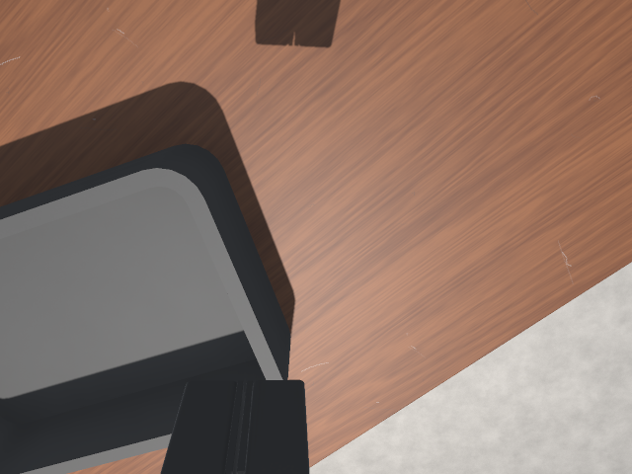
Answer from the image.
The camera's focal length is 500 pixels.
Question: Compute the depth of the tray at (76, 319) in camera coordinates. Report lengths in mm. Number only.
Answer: 269

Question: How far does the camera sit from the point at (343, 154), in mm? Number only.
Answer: 239

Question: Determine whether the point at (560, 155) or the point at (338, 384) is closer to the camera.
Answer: point at (560, 155)

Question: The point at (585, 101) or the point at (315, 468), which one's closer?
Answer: point at (585, 101)

